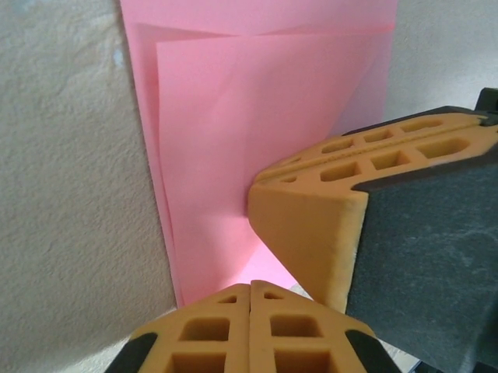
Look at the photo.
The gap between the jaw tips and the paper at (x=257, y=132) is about 50 millimetres.
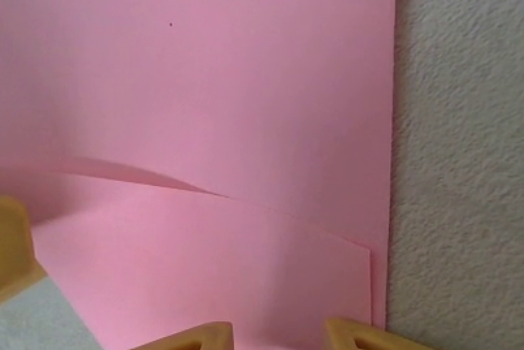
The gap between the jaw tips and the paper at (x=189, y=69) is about 54 millimetres.
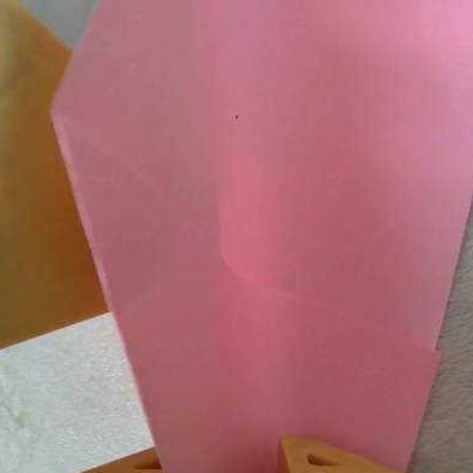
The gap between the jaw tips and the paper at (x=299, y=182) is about 55 millimetres.
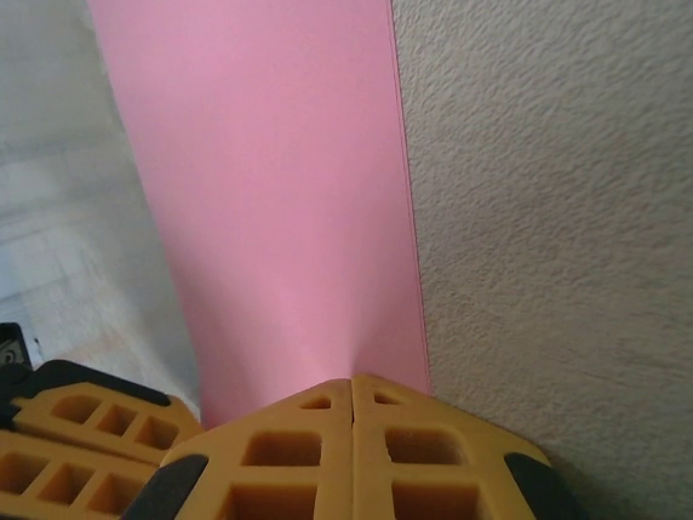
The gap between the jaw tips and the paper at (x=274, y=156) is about 49 millimetres.
